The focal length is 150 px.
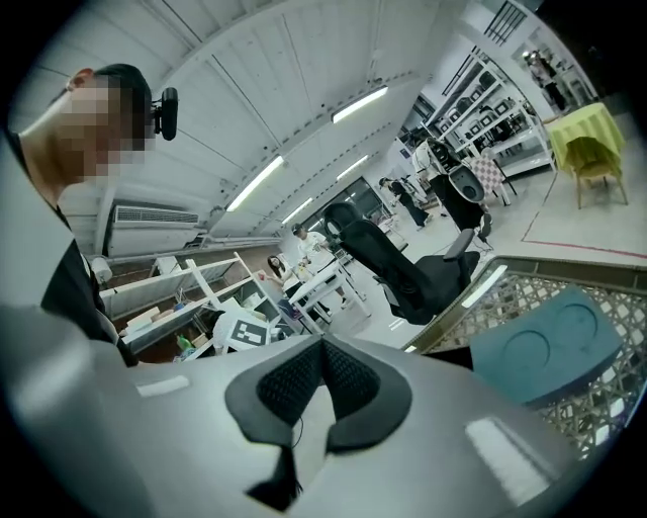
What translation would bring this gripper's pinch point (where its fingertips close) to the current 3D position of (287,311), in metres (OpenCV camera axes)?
(-0.615, 0.814, 2.281)

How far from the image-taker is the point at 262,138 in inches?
70.56

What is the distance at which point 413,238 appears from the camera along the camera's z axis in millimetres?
3131

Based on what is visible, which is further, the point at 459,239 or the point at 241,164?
the point at 241,164

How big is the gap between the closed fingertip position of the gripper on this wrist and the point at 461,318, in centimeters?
45.8

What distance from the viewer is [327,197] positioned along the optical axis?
4.56 meters

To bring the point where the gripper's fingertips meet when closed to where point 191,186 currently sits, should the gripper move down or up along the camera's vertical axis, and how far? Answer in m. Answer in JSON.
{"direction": "up", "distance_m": 1.043}

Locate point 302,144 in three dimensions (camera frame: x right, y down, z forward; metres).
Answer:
(-0.378, -1.884, 2.174)

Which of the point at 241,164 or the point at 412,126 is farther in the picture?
the point at 412,126

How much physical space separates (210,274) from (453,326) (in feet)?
9.15

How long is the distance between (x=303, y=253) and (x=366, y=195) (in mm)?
3156

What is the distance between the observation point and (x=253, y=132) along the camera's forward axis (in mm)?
1593

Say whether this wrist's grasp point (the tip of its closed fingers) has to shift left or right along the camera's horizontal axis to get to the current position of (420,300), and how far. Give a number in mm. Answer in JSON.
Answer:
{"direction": "right", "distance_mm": 492}

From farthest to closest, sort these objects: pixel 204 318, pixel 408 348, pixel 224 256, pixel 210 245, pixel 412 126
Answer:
pixel 412 126, pixel 224 256, pixel 210 245, pixel 204 318, pixel 408 348

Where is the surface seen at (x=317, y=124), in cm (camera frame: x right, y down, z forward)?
(-12.7, -219.1, 204.7)

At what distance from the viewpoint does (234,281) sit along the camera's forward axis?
9.098ft

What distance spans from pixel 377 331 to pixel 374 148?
516.5cm

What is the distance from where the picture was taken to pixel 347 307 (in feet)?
8.28

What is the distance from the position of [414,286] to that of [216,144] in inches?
96.28

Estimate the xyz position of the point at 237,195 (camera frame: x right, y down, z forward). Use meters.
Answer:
(-1.344, -0.947, 2.039)

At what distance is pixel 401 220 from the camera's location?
4429 mm

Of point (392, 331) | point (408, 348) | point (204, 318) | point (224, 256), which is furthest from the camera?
point (224, 256)

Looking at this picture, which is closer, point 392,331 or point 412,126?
point 392,331

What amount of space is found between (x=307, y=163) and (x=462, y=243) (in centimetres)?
356.4

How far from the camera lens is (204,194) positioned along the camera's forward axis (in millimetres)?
1921

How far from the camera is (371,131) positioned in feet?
11.23

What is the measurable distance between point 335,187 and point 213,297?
4310 mm
